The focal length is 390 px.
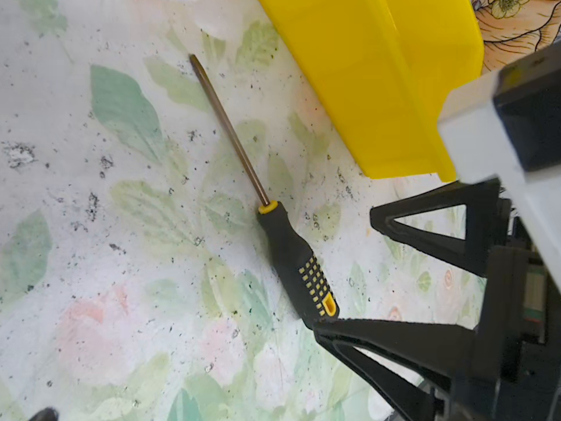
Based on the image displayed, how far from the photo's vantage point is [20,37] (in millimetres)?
163

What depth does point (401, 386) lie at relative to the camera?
0.195 metres

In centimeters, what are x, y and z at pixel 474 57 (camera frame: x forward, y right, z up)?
(40.9, 19.5, 14.4)

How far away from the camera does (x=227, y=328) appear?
23.9cm

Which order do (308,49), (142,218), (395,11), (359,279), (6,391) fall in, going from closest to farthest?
(6,391) < (142,218) < (308,49) < (359,279) < (395,11)

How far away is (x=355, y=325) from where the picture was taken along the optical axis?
19.6 centimetres

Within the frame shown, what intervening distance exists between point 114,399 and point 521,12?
783 mm

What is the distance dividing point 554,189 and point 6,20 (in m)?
0.222

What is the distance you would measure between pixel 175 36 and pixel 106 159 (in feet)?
0.270

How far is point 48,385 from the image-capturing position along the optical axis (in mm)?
164

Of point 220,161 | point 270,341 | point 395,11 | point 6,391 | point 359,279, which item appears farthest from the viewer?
point 395,11

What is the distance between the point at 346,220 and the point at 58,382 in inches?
9.53

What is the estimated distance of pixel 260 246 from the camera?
26.5 centimetres

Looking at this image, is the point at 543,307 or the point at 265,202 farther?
the point at 265,202

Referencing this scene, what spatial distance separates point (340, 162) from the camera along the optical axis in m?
0.342

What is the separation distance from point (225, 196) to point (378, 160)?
0.158 metres

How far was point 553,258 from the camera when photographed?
145 mm

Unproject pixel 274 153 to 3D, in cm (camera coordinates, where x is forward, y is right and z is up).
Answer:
(28.0, -0.5, 3.8)

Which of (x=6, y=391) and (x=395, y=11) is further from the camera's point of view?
(x=395, y=11)

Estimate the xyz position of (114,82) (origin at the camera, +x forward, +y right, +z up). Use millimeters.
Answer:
(194, -85, 60)

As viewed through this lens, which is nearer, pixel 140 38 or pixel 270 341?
pixel 140 38

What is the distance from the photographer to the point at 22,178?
0.529ft

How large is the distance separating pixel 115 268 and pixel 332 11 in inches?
7.83
